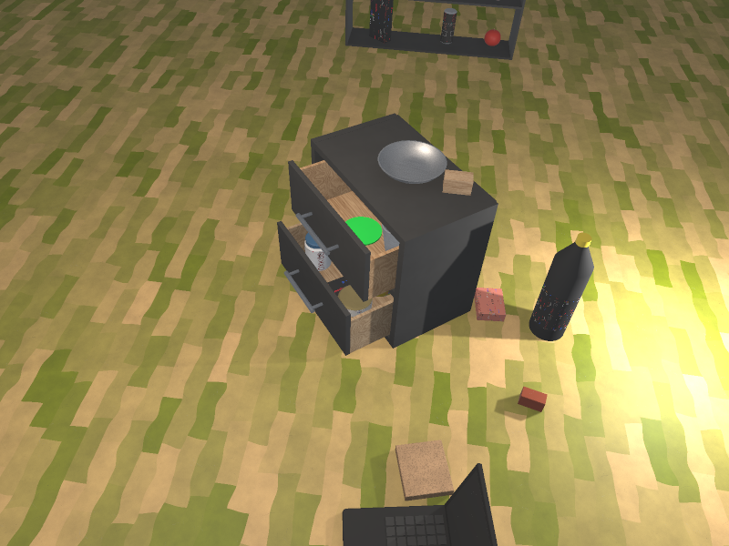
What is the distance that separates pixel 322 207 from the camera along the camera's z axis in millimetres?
1256

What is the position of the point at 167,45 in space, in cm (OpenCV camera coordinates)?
(-82.3, -95.2, 241.8)

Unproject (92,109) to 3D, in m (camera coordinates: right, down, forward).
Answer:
(-0.970, -0.584, 2.069)

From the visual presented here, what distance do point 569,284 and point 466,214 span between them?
0.294 metres

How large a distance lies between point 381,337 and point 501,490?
17.04 inches

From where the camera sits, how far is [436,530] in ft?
3.608

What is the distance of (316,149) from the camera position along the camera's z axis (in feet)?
4.459

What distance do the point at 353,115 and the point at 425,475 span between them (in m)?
1.362

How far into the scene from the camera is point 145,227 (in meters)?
1.660

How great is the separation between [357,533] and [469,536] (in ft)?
0.715

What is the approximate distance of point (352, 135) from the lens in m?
1.383

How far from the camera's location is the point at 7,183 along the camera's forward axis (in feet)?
5.828

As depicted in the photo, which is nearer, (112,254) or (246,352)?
(246,352)

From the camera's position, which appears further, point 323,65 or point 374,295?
point 323,65

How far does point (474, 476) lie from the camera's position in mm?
1009

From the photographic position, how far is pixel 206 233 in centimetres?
165.2
